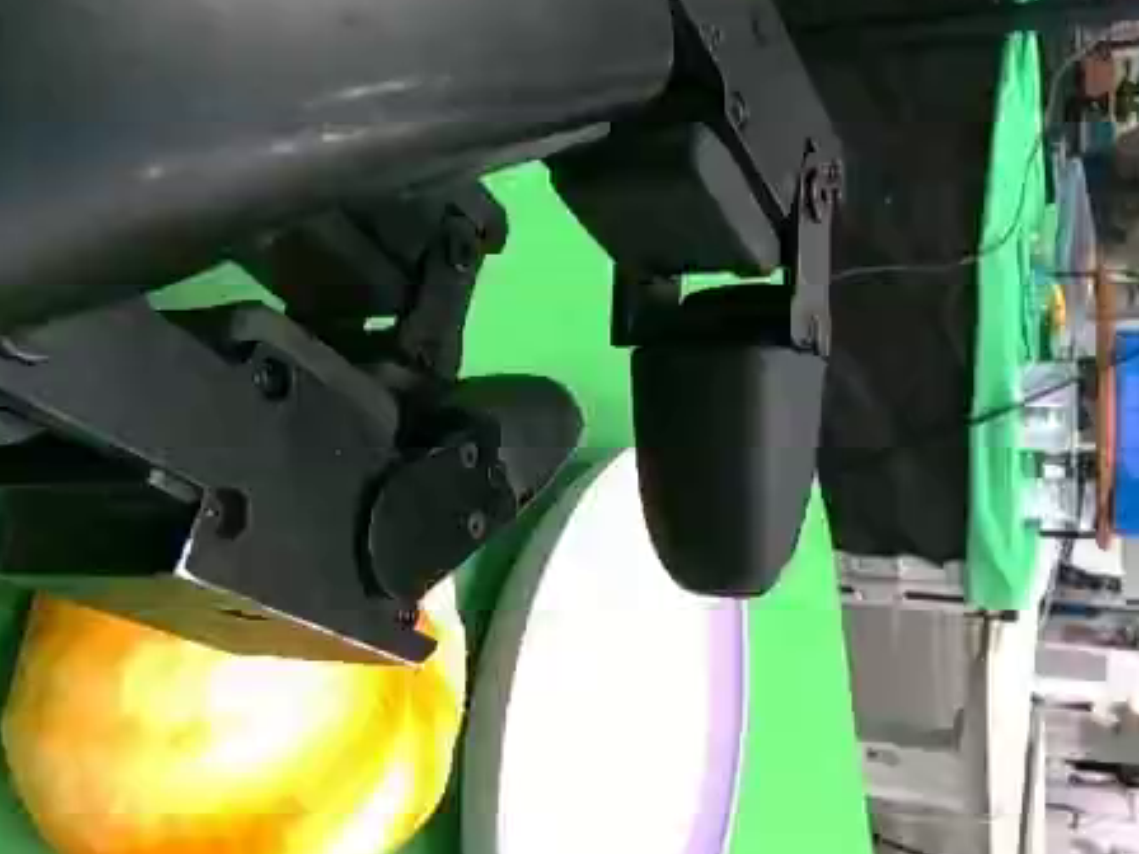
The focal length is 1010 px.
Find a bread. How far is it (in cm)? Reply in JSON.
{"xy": [194, 771], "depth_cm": 15.4}
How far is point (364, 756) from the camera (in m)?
0.175
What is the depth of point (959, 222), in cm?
96.4
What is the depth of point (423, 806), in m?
0.194
